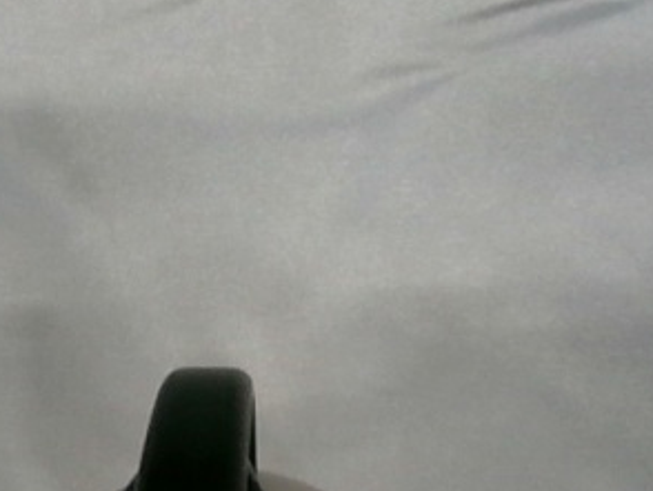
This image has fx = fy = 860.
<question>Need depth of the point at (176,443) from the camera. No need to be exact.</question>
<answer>5 inches</answer>
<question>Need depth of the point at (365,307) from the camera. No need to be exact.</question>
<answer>10 inches</answer>
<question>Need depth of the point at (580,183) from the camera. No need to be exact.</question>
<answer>9 inches</answer>
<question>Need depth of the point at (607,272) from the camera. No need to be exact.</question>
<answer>10 inches</answer>
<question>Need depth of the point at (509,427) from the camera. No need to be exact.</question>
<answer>10 inches</answer>
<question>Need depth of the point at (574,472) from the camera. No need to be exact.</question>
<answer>10 inches</answer>
